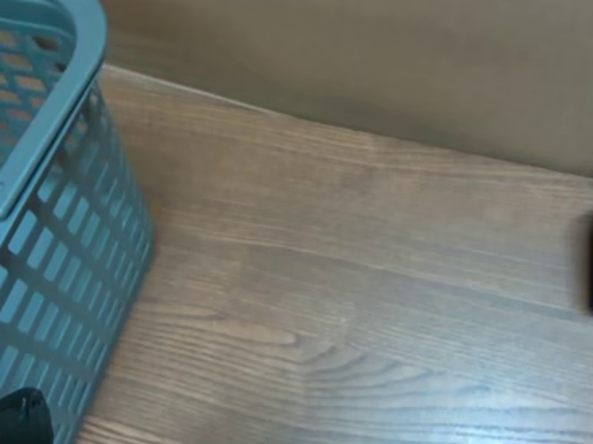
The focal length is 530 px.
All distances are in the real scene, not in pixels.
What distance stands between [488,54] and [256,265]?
0.310 meters

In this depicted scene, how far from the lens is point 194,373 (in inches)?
19.91

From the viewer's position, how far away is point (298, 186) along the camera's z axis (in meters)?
0.595

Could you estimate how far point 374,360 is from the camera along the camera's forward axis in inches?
19.67

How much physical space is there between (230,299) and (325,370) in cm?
12.1

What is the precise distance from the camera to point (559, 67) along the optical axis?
18.65 inches

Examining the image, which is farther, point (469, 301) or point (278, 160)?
point (278, 160)

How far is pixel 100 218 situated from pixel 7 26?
5.91 inches

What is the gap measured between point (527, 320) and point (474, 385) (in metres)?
0.087

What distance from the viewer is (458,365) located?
492 mm

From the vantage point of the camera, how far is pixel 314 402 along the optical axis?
1.592 ft

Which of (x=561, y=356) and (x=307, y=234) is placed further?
(x=307, y=234)

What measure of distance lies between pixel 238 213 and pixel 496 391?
0.319 meters

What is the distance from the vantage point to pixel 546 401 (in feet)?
1.546

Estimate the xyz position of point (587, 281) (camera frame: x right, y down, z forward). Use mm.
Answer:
(298, 61, 521)

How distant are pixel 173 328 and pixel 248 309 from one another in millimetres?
76

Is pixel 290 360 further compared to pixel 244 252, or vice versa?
pixel 244 252

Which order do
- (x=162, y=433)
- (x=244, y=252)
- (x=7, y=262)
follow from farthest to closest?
(x=244, y=252) → (x=162, y=433) → (x=7, y=262)

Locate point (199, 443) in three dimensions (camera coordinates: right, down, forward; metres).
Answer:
(-0.088, 0.201, 0.476)

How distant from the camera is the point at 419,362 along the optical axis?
0.496 metres

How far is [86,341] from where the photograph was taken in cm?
44.2

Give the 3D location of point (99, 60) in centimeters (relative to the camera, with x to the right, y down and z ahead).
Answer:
(-11.7, -9.6, 31.8)

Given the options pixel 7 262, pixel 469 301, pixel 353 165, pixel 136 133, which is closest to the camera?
pixel 7 262
